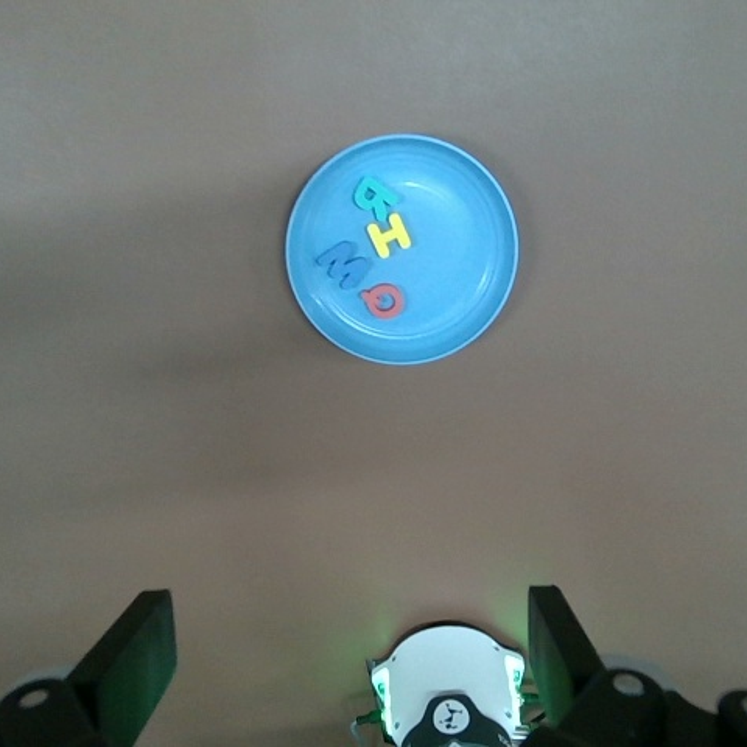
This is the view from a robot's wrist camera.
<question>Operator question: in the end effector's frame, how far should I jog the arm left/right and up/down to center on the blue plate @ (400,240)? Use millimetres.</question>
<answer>right: 22 millimetres; up: 134 millimetres</answer>
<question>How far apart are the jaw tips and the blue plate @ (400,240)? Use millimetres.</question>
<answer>398 millimetres</answer>
